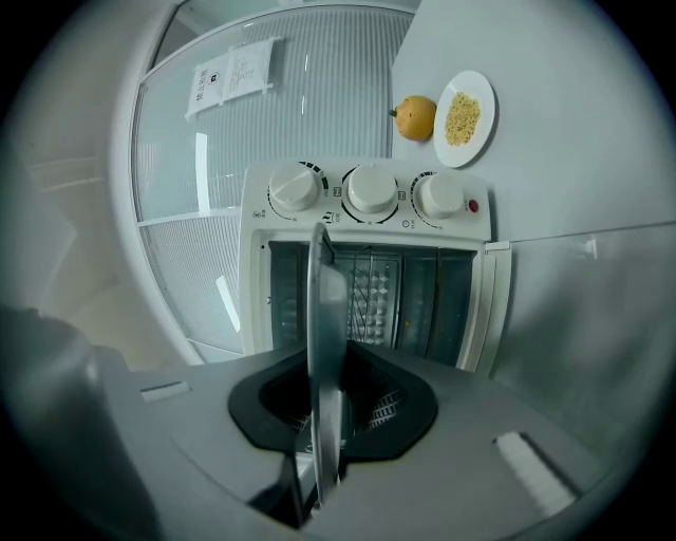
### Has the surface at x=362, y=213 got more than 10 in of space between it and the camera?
No

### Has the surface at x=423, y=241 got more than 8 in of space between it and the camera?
No

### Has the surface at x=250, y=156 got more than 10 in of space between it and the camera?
Yes

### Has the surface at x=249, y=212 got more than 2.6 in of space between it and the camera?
Yes

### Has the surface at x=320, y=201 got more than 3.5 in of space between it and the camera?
Yes

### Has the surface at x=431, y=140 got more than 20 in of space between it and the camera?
No

